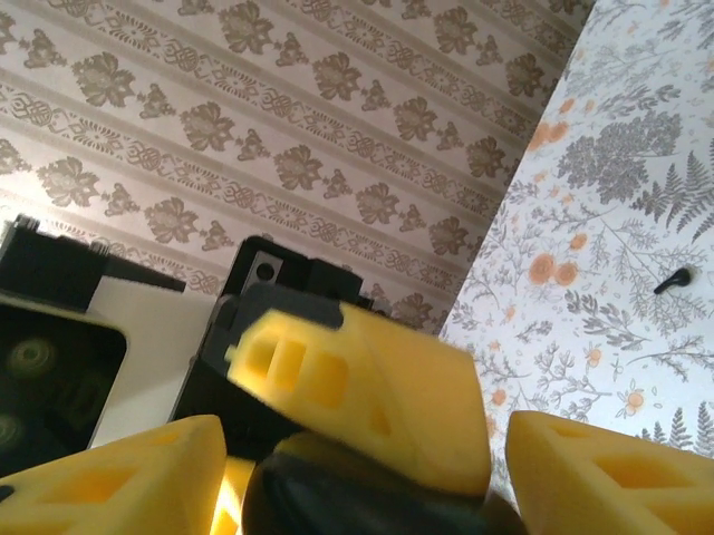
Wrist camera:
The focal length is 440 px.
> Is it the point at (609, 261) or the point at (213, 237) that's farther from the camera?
The point at (213, 237)
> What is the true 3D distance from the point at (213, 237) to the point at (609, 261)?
0.512 m
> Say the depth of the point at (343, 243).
0.690 m
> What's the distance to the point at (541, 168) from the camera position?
0.596 m
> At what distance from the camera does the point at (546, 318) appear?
0.495 m
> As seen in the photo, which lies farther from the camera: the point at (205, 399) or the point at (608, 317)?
The point at (608, 317)
